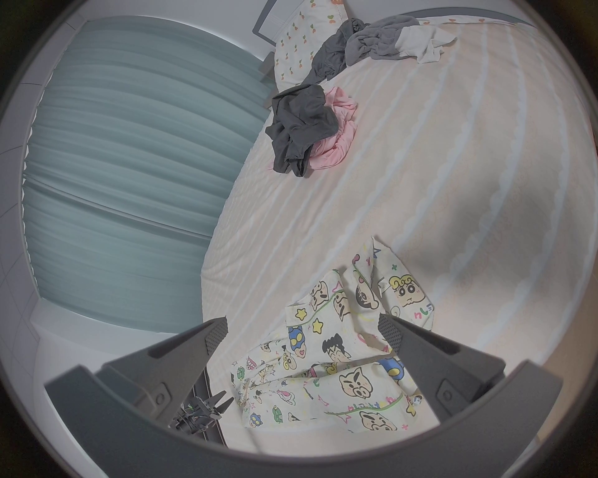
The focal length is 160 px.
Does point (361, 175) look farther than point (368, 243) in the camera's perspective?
Yes

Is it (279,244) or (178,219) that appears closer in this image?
(279,244)

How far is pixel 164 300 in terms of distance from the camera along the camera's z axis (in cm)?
146.7

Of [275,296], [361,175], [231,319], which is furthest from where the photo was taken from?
[231,319]

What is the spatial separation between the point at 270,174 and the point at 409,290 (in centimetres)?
58.8

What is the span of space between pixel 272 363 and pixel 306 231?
30.2cm

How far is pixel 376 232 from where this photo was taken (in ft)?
0.729

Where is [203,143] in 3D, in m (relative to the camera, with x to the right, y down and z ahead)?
(-0.778, -0.784, 1.082)

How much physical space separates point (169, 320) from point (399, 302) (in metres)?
2.457

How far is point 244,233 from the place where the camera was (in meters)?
0.652

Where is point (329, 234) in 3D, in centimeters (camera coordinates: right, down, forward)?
(5.7, -0.9, 29.4)

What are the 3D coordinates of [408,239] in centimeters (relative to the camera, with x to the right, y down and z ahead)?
(14.2, 0.1, 18.4)

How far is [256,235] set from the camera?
0.552 metres

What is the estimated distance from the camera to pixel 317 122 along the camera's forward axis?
0.299 metres

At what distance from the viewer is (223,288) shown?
0.723 m

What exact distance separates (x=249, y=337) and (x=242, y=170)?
1033 millimetres

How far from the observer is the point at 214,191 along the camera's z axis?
1.310 meters

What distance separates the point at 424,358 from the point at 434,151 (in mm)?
255

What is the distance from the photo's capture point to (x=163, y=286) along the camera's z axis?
4.611 feet

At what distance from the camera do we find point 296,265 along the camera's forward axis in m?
0.346

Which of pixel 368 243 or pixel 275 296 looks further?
pixel 275 296

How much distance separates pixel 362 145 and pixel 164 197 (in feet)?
5.011

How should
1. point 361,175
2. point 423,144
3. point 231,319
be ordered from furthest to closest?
point 231,319
point 361,175
point 423,144
